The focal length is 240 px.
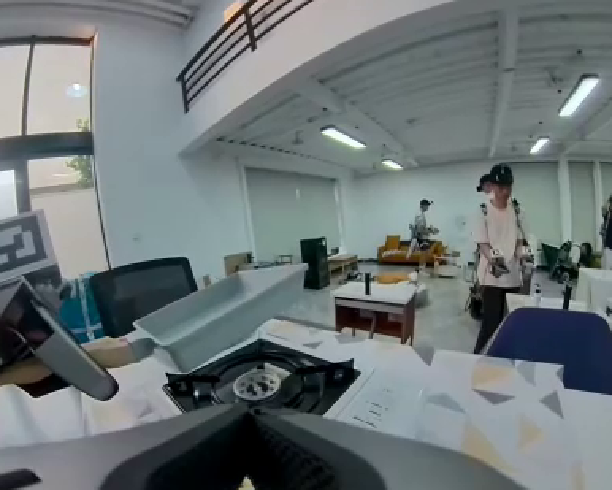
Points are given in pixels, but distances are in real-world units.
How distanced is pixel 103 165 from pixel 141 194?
636 millimetres

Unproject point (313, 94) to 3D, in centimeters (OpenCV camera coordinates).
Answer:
(13.6, -166.3, 253.5)

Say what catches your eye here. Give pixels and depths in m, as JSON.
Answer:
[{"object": "stove", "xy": [256, 382], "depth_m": 0.296}]

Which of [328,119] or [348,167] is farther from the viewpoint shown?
[348,167]

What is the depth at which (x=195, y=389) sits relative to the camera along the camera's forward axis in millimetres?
279

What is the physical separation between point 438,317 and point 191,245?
3.574 meters

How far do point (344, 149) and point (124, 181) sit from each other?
419.0 cm

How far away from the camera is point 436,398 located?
34.5 centimetres

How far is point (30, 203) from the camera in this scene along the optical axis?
5.708 ft

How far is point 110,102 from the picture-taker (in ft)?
7.822

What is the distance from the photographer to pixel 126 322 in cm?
76.6

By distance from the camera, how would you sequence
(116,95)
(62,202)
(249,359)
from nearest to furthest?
(249,359) → (62,202) → (116,95)

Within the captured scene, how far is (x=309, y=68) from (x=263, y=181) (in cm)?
279.0

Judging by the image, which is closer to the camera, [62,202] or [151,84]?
[62,202]

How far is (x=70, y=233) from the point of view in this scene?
7.078 feet

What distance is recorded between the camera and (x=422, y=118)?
12.043 feet

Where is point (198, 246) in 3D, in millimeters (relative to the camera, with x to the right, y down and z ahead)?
(-1599, -7, 3371)

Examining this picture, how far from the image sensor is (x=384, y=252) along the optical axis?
19.294 feet
